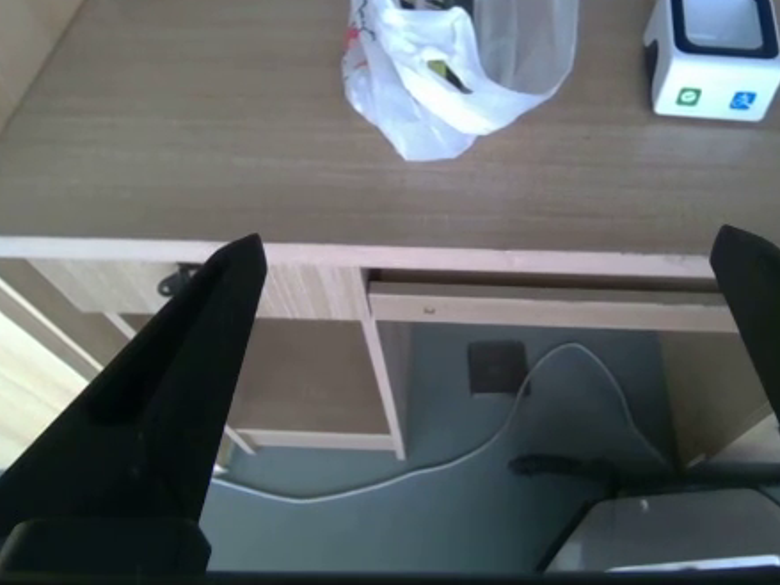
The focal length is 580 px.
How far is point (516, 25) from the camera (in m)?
0.559
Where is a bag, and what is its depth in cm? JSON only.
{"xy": [509, 52], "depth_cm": 53.8}
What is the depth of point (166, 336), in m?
0.094
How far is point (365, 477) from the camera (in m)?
1.022
